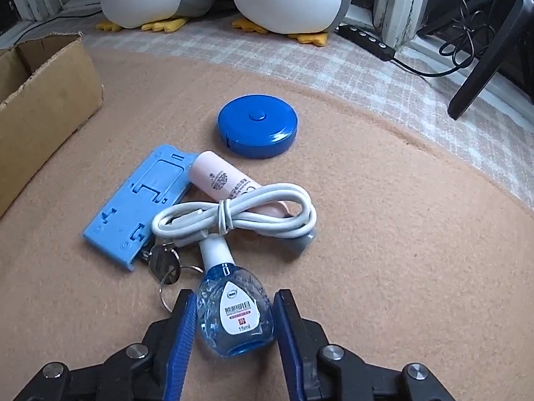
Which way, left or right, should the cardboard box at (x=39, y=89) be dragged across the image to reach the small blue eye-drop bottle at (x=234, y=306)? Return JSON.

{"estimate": "right"}

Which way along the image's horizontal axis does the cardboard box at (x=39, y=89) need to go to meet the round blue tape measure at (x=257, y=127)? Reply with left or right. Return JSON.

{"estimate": "right"}

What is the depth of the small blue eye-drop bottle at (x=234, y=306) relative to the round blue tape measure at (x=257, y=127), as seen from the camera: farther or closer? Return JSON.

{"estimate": "closer"}

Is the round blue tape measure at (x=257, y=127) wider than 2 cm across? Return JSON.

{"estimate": true}

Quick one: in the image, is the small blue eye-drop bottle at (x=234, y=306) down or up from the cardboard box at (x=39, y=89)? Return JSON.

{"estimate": "down"}

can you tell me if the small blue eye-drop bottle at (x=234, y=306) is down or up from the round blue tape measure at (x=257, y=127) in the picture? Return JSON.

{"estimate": "down"}

